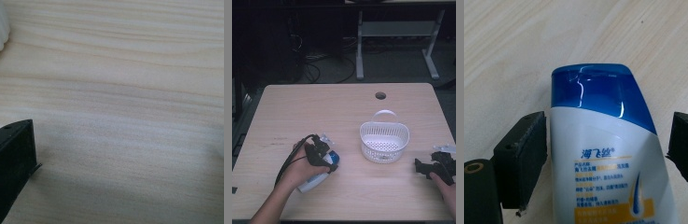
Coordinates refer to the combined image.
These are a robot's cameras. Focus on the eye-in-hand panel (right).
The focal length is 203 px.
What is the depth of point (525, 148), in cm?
7.0
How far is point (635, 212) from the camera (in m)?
0.085
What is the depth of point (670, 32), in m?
0.141
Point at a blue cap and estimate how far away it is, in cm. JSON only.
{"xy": [598, 91], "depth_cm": 9.4}
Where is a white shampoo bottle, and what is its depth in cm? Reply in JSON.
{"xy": [605, 159], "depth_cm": 8.7}
